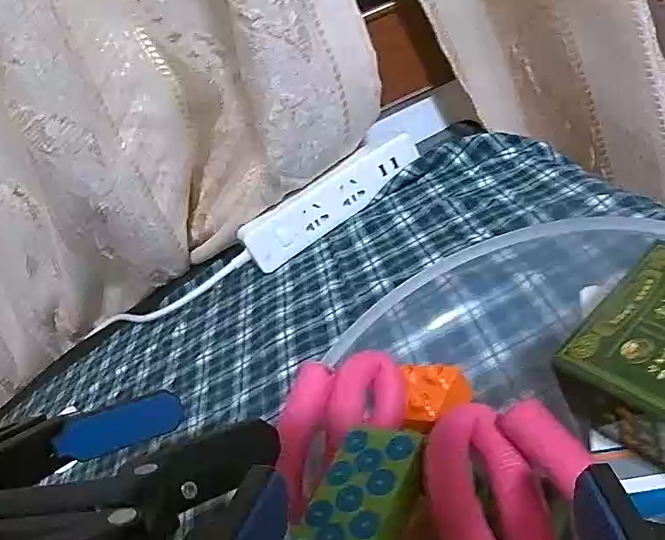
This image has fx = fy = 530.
Estimate, in the real 3D scene, the distance from the point at (536, 535) to the point at (46, 324). [mm] No need to be exact.
638
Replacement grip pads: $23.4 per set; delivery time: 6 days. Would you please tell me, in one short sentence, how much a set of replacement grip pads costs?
A set of replacement grip pads costs $23.4.
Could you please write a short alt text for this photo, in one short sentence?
A gripper with pink fingers holds a green block with blue circles near a white power strip.
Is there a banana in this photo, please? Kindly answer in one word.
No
Depth-wise, the point at (536, 535) or the small orange block located at (431, 391): which comes first?
point at (536, 535)
Which is more close to camera, the point at (46, 324) or the point at (125, 406)?
point at (125, 406)
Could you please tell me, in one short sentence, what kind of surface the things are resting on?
They are on a surface covered with a dark checked cloth.
